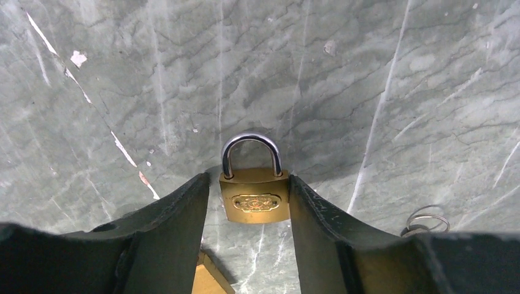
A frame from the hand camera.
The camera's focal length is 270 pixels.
The padlock at (253, 187): how wide? [cm] Roughly is fine.
4 cm
What's the range from the camera to the padlock at (253, 187)?
1) 36 cm
2) 23 cm
3) 14 cm
3)
